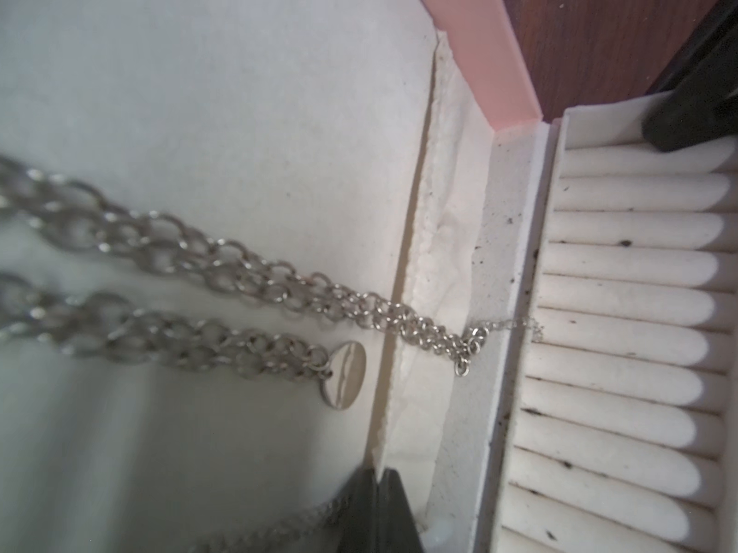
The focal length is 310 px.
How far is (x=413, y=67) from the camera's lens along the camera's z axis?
0.099m

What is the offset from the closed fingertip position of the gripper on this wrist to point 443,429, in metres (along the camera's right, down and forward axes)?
(0.029, 0.004, 0.033)

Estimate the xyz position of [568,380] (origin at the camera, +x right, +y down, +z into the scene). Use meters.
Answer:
(0.081, 0.040, 0.122)

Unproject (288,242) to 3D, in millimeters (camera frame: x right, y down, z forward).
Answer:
(-19, -7, 73)

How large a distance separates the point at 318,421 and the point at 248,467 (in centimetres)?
2.1

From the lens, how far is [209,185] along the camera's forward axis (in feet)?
0.196

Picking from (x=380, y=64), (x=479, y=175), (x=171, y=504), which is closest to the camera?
(x=171, y=504)

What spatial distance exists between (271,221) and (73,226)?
1.26 inches

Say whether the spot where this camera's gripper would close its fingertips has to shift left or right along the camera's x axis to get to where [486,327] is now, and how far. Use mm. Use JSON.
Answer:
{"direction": "right", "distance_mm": 49}

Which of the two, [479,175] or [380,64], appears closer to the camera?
[380,64]

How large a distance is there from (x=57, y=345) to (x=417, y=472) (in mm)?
115

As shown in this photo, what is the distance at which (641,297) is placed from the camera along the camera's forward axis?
11.7 cm

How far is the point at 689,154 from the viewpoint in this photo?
4.82 inches

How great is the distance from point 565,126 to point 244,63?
13.8 cm

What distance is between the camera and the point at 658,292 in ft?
0.379

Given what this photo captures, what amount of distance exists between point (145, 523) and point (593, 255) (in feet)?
0.537

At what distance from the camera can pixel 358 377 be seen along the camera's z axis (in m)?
0.095

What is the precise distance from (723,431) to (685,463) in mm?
16

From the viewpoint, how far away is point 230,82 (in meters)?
0.061

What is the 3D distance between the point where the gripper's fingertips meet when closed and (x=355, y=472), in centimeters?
1.0

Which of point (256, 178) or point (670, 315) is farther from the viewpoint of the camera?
point (670, 315)

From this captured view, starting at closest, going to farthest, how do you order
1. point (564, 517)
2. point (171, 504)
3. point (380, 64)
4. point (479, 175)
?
point (171, 504), point (380, 64), point (564, 517), point (479, 175)

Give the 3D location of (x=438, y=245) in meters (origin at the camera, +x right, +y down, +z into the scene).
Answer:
(0.027, -0.011, 0.119)

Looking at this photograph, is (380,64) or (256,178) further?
(380,64)

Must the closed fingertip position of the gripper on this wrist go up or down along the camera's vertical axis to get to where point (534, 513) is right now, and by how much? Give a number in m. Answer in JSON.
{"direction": "down", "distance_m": 0.030}

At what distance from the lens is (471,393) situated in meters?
0.126

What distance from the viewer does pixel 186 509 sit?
2.57 inches
